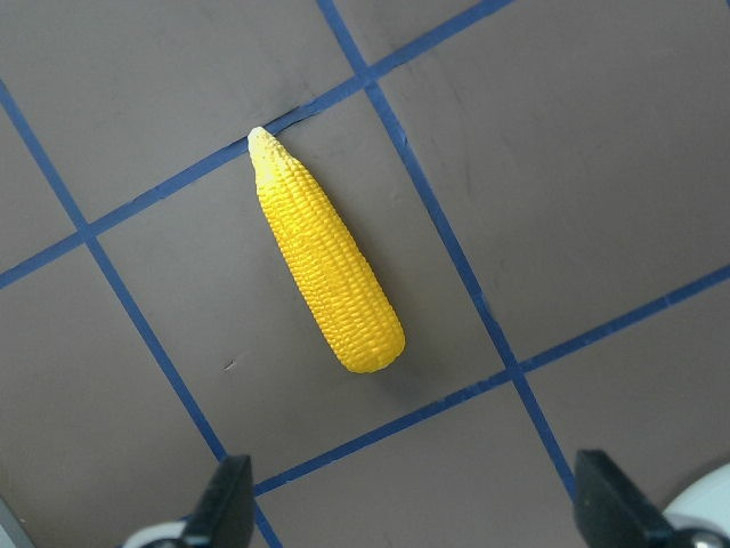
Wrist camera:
**Question:** how far away is the corn located at x=340, y=290 from the camera in this shot
**Answer:** about 34.9 cm

**Question:** Grasp planning: width of the corn located at x=340, y=290?
**Answer:** about 4.6 cm

